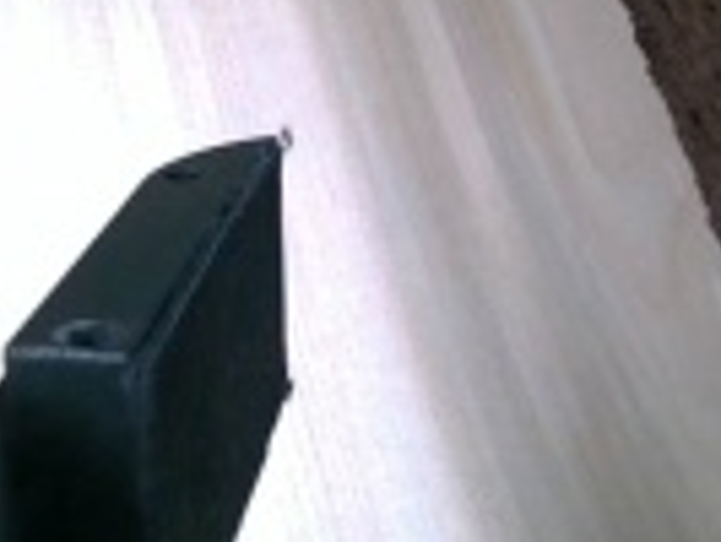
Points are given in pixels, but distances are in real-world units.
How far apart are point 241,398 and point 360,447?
0.15 meters

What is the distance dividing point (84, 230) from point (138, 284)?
0.19m

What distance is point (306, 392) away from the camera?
0.25m

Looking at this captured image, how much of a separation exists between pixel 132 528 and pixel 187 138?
7.74 inches

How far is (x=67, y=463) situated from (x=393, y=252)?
0.18 metres

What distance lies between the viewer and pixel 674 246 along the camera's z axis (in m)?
0.24

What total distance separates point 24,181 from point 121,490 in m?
0.20

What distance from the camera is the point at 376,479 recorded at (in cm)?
24.0

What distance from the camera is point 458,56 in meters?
0.26

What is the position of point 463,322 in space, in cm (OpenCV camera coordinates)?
(2.2, 1.0, 24.6)

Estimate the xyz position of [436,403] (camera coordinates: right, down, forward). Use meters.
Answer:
(0.016, 0.026, 0.242)

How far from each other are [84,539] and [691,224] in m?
0.19

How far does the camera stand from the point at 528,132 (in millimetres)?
255

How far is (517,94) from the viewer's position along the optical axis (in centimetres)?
25.8

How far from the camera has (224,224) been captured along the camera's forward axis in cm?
8.8

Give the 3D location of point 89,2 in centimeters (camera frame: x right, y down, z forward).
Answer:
(-6.2, -6.3, 27.7)

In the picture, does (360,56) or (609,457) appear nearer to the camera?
(609,457)

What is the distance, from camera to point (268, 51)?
26.8 cm

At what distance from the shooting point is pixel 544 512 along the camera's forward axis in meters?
0.23
